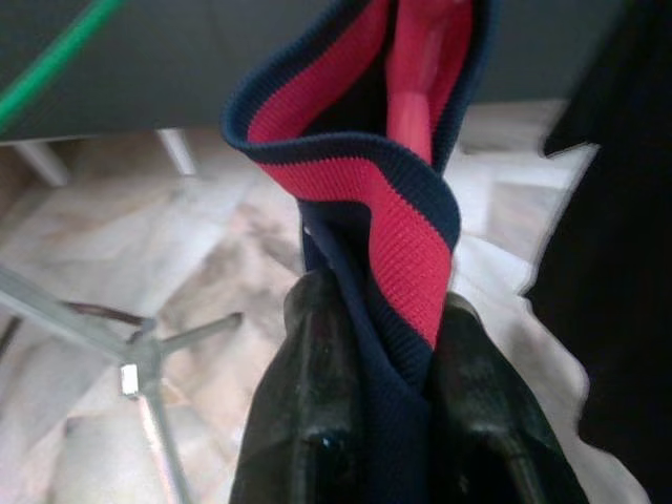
The surface at (249,145) is how far from the surface at (124,279)? No need to be exact. Approx. 36 inches
how about the surface at (124,279), is it farther than 20 inches from the camera
Return a boolean. True
Depth reading at the surface at (249,145)? No need to be exact. Approx. 3 inches
Work out how far the surface at (314,314) is from the camera's viewpoint. No need to be exact. Approx. 3 inches
The surface at (201,382) is how far from the camera? No need to be exact. Approx. 29 inches
The surface at (509,194) is less than 17 inches from camera, true? Return a boolean. False
What's the distance to the surface at (331,114) from the camera position? No need to be exact. Approx. 3 inches
